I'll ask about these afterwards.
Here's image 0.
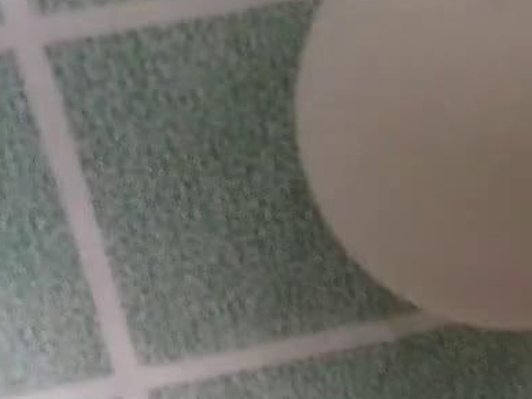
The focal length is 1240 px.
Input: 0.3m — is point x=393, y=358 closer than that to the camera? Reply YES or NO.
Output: YES
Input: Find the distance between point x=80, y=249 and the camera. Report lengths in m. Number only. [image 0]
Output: 0.135
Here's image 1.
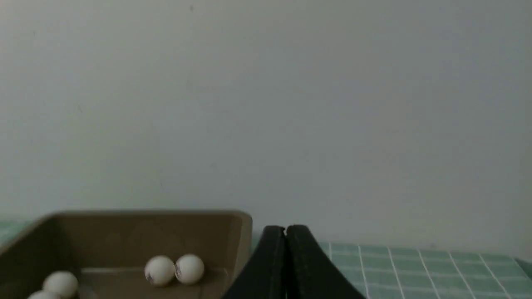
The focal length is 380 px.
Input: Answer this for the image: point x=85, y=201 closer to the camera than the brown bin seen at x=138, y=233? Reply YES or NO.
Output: NO
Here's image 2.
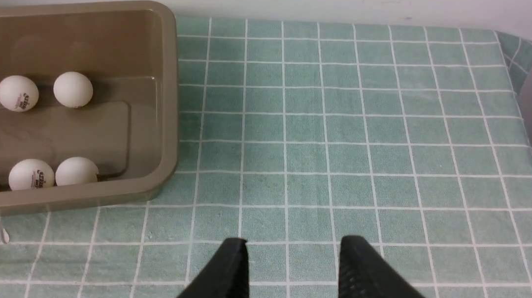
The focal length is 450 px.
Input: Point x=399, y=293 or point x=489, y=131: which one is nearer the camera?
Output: point x=399, y=293
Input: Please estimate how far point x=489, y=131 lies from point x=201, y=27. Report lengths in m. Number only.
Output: 0.387
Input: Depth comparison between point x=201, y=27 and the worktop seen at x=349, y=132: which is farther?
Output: point x=201, y=27
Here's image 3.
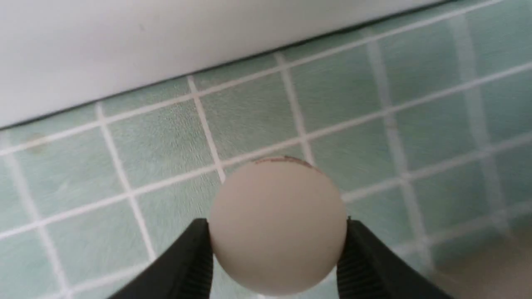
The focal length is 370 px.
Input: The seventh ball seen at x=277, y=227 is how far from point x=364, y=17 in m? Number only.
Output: 0.144
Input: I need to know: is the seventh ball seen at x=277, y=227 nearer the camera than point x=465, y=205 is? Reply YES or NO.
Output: YES
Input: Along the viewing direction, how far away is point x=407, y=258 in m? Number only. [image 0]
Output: 0.109
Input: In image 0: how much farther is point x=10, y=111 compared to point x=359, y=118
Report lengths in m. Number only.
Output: 0.023
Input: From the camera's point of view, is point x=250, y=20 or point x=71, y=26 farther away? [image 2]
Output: point x=250, y=20
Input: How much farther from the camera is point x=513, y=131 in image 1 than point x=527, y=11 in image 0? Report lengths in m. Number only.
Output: 0.424
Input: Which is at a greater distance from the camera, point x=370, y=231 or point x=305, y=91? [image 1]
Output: point x=370, y=231
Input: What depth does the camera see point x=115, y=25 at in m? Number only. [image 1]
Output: 0.538
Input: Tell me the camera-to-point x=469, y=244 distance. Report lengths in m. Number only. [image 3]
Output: 0.216
